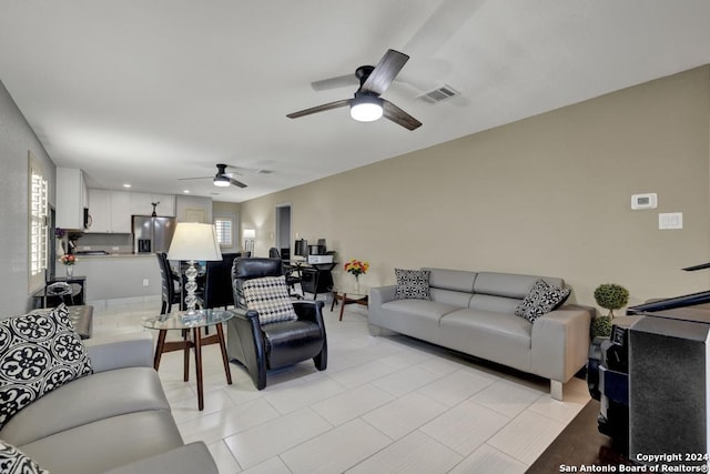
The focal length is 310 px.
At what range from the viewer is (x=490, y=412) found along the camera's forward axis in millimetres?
2260

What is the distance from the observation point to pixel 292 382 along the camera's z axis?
9.04ft

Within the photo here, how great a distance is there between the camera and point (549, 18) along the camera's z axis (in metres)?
1.89

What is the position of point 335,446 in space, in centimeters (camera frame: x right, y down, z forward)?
(-12, 127, 188)

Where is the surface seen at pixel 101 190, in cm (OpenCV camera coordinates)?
(-612, -113, 755)

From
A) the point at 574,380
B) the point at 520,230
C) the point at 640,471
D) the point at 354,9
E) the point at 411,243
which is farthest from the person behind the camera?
the point at 411,243

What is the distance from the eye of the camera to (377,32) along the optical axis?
6.58 feet

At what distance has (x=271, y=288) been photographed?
3131mm

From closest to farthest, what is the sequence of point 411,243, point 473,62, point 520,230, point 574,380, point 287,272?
point 473,62 → point 574,380 → point 520,230 → point 411,243 → point 287,272

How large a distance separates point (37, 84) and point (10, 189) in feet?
3.06

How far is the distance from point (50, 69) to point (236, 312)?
2371mm

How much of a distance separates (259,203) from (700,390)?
9.33 meters

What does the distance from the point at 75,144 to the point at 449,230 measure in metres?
5.20

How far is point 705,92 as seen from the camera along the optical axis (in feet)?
7.98

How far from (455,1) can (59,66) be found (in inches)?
112

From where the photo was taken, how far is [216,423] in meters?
2.14

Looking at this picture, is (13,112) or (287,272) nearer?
(13,112)

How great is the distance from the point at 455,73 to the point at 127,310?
20.9 ft

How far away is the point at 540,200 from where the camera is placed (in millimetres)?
3361

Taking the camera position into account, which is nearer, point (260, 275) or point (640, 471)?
point (640, 471)

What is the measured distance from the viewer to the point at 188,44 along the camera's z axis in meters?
2.12

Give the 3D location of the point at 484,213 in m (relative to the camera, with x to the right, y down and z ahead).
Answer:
(1.60, -0.29, 3.87)

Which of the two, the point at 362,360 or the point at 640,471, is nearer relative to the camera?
the point at 640,471
